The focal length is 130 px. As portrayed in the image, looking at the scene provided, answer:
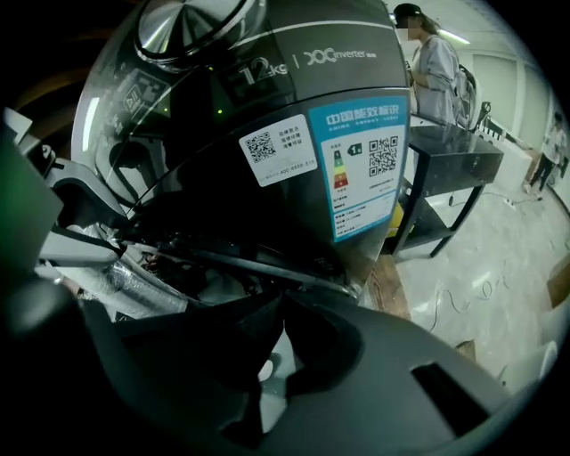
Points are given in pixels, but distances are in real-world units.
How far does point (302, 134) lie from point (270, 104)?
0.072 ft

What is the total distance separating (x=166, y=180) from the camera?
9.2 centimetres

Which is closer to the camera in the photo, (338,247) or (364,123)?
(364,123)

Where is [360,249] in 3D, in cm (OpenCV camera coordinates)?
(8.9, 2.8, 14.4)

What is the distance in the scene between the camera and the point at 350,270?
17.8 cm

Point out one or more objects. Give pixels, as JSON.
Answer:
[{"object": "dark washing machine", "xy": [295, 90]}]

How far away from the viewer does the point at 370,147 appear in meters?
0.067

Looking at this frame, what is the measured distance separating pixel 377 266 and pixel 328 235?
676mm

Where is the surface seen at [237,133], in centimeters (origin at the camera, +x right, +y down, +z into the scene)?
(-3.0, -6.0, 7.3)

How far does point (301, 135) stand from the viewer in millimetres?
62

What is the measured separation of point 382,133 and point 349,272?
0.179 metres

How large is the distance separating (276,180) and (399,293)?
757mm

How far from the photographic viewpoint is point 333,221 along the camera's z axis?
10.6 cm

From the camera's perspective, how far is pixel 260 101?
0.051 m

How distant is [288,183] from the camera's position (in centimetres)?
8.0

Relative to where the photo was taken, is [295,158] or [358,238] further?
[358,238]

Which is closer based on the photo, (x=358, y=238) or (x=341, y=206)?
(x=341, y=206)

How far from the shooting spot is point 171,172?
3.43 inches
